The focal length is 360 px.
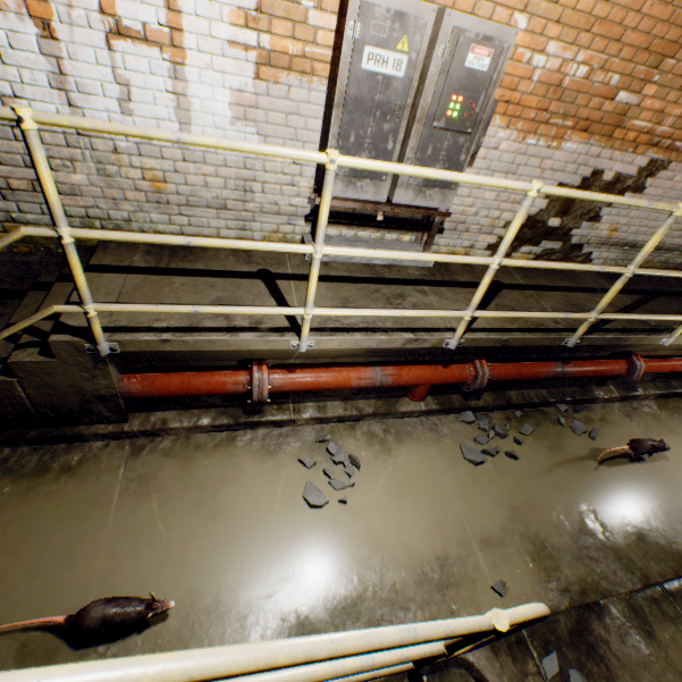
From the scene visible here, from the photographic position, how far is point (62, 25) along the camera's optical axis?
2253 mm

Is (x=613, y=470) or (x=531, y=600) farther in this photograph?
(x=613, y=470)

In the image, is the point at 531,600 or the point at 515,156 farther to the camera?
the point at 515,156

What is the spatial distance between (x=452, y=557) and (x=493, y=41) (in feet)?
12.1

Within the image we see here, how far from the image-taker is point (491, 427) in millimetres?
3596

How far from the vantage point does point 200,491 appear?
2.67m

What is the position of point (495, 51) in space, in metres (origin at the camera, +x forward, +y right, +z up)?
(2.51, 1.09, 2.05)

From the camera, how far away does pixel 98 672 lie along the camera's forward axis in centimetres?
57

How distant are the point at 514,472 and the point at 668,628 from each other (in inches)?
50.8

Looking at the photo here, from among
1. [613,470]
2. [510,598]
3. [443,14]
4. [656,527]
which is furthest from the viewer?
[613,470]

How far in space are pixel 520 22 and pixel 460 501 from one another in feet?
12.2

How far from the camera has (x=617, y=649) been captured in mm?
2279

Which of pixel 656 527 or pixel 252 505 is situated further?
pixel 656 527

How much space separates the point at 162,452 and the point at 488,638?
2426mm

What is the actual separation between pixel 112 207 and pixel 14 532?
7.95ft

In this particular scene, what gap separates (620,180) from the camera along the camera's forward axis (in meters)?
3.81

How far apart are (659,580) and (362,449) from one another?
248cm

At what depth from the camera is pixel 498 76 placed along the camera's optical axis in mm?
2654

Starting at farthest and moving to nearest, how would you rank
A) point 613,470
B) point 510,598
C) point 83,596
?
point 613,470 → point 510,598 → point 83,596

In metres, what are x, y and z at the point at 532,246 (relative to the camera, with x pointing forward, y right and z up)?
(4.23, 2.28, 1.12)

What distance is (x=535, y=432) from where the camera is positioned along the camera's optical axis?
3.66 metres

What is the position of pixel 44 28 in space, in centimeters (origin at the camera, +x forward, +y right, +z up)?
(225, -182, 193)

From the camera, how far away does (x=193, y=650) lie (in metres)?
0.67
